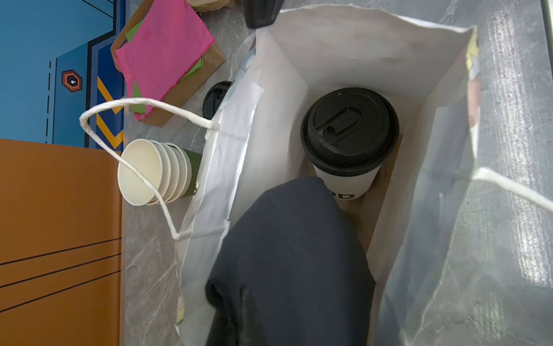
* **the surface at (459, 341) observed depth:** 35.2 cm.
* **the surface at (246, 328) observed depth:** 7.4 cm.
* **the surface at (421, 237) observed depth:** 15.3 cm.
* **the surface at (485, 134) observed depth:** 34.5 cm.
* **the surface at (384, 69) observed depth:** 19.3 cm.
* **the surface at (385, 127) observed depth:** 24.5 cm.
